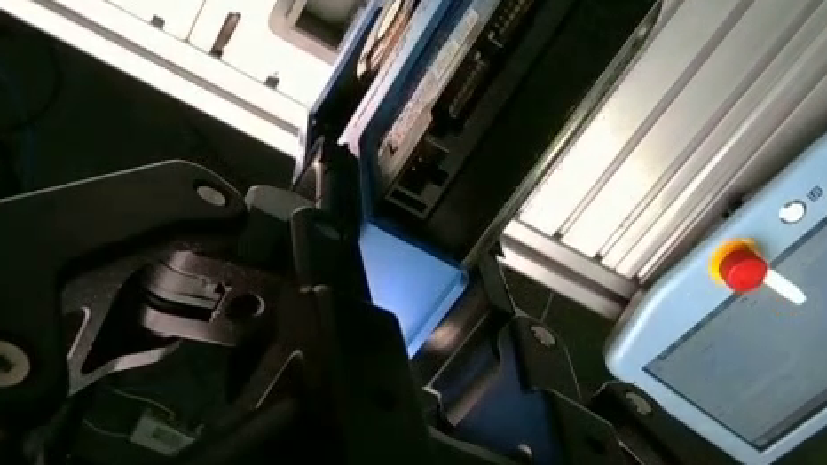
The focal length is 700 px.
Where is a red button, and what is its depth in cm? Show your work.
Pixel: (742, 268)
Endpoints: (727, 254), (758, 285)
Apparent size = √((758 − 727)² + (285 − 254)²) = 44 px
Physical size ≈ 3.0 cm
Distance = focal length × physical size / apparent size = 700 × 3.0 / 44 = 47.7 cm
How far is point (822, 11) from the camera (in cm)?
44.7
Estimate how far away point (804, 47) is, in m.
0.459
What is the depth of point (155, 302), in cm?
10.3
